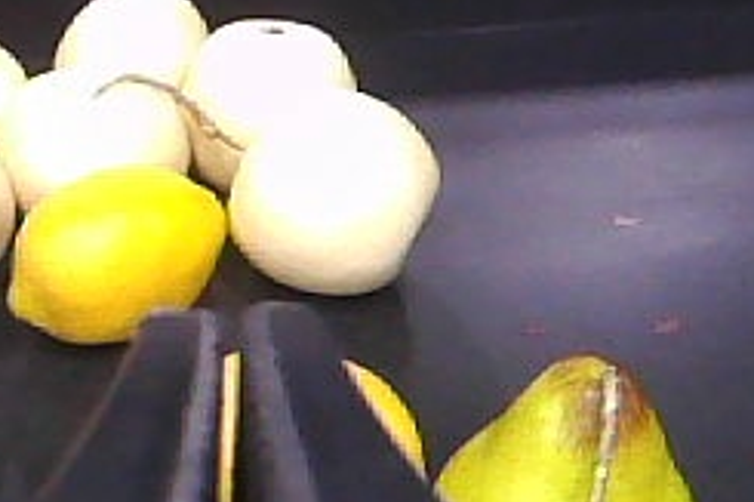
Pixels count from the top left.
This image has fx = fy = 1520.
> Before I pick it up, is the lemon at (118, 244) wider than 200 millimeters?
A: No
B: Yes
A: No
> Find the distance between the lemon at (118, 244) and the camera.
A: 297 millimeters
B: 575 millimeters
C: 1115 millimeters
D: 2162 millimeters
B: 575 millimeters
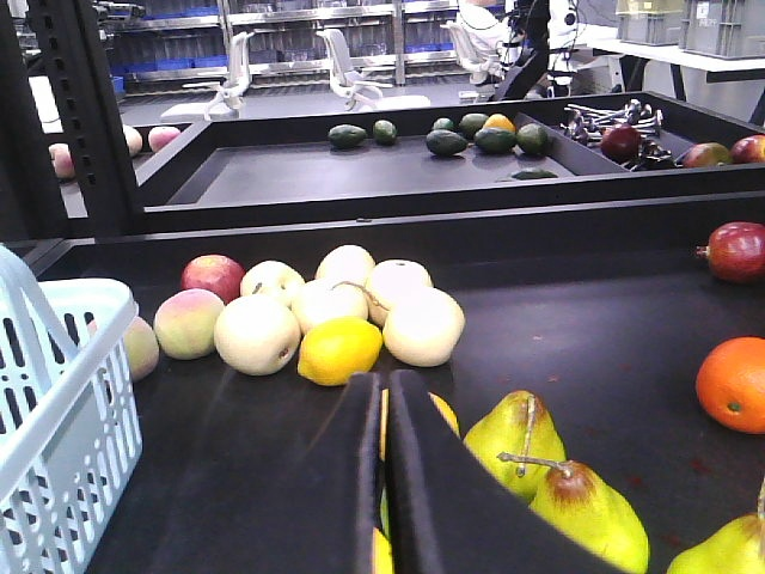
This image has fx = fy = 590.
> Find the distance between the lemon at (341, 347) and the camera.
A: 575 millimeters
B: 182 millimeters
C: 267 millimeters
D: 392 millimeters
A: 575 millimeters
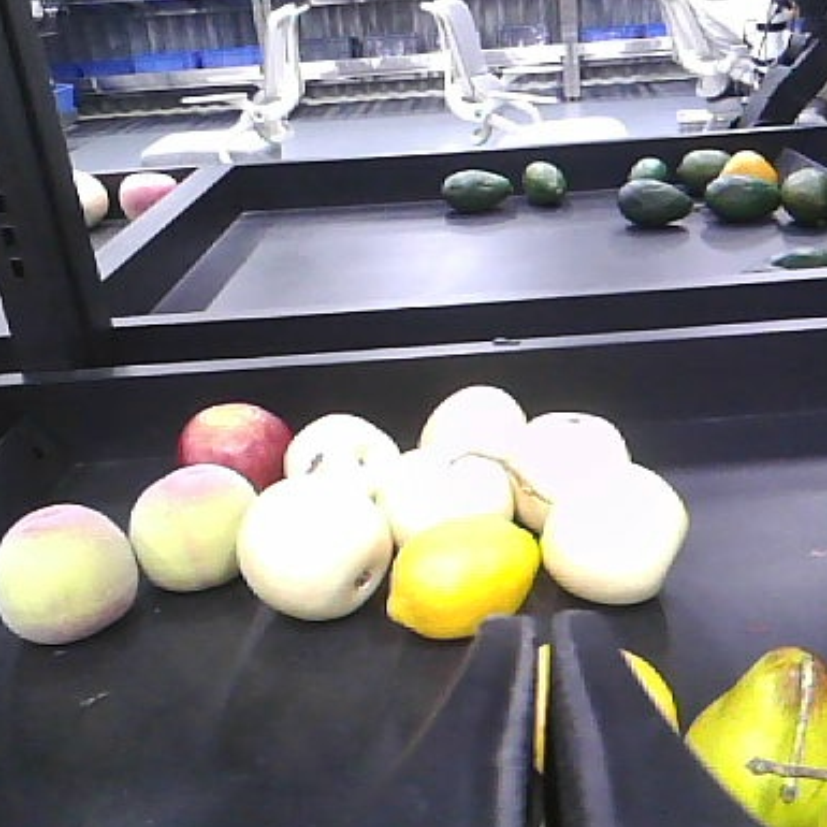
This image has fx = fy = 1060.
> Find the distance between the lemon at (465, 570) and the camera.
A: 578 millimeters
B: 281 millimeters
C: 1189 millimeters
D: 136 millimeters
A: 578 millimeters
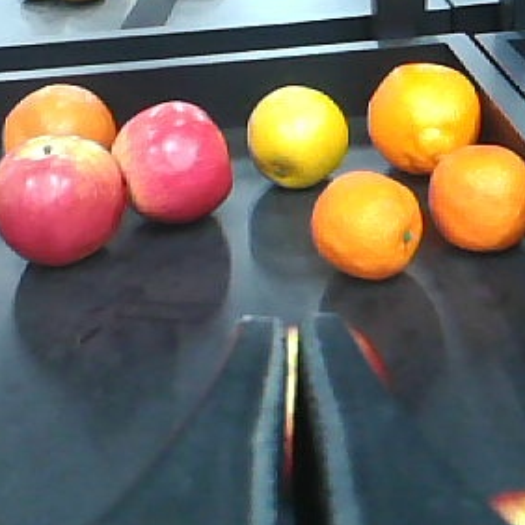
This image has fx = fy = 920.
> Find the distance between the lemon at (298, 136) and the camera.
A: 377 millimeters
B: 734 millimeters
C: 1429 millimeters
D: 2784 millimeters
B: 734 millimeters
